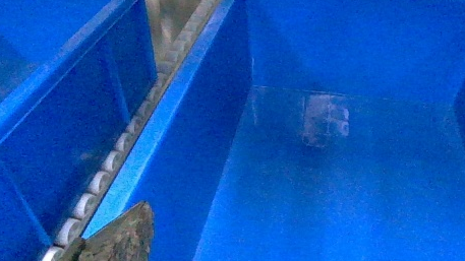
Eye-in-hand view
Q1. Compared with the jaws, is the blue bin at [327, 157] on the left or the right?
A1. right

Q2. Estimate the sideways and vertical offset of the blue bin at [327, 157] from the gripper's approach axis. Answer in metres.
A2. 0.054 m to the right and 0.236 m down

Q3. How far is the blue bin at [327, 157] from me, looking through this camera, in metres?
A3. 0.547 m

